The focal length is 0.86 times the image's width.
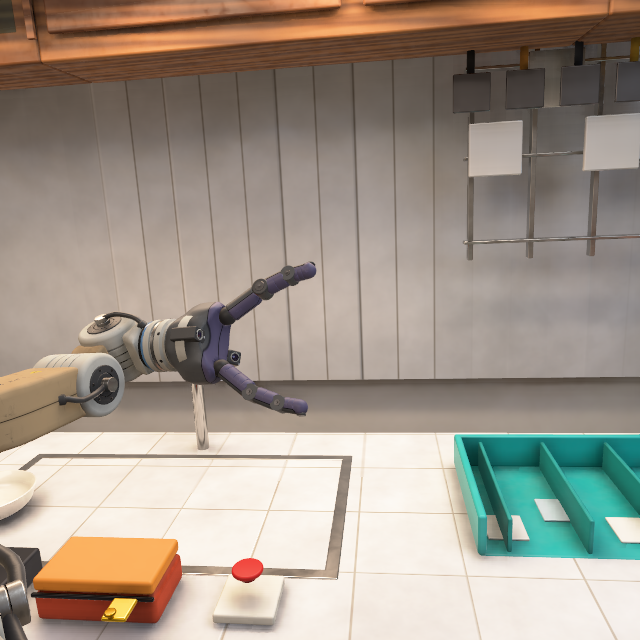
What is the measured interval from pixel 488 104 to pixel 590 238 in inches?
20.38

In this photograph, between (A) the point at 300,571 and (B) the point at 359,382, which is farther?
(B) the point at 359,382

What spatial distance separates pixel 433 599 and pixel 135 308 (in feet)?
5.215

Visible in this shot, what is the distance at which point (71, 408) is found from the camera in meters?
0.544

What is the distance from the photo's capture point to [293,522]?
105.7 cm

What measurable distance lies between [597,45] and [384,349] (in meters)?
1.186

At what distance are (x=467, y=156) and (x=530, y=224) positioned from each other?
0.281 meters

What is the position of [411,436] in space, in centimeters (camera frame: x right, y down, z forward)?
(23.2, 29.6, 140.7)

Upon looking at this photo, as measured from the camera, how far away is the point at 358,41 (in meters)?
1.353

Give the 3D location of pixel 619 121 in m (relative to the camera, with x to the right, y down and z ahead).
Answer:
(0.834, -0.553, 1.543)

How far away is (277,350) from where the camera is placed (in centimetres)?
206.1

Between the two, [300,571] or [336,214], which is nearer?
[300,571]

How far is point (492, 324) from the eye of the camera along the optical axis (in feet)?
6.403

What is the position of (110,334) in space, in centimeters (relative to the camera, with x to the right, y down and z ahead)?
(-23.3, 1.6, 61.7)

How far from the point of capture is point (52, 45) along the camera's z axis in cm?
139.3

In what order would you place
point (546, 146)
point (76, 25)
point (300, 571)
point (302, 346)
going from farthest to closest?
1. point (302, 346)
2. point (546, 146)
3. point (76, 25)
4. point (300, 571)

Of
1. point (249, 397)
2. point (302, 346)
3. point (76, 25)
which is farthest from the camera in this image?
point (302, 346)

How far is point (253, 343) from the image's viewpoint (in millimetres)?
2065

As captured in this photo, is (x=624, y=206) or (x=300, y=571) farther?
(x=624, y=206)

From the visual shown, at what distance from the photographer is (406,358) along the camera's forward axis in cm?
201.3

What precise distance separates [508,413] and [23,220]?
195.9 centimetres

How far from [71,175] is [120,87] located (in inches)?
14.21

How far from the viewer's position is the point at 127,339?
61.4 centimetres
